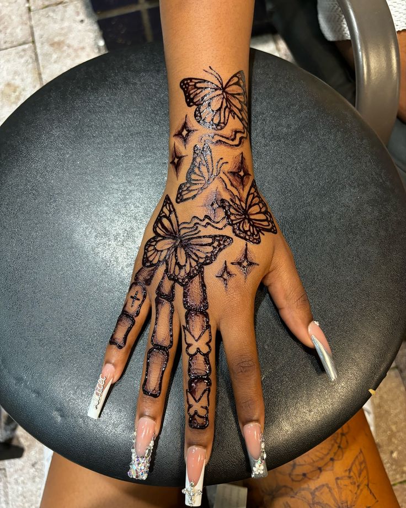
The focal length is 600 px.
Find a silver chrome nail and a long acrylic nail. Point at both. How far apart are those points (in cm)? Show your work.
Silver chrome nail: at (325, 359), depth: about 40.7 cm
Long acrylic nail: at (142, 448), depth: about 39.0 cm
Gap across the image: about 13.5 cm
Depth gap = 40.7 - 39.0 = 1.7 cm
Straight-line distance = sqrt(gap across the image^2 + depth gap^2) = sqrt(13.5^2 + 1.7^2) = 13.6 cm
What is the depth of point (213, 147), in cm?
43.0
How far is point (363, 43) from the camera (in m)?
0.440
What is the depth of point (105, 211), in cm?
44.3
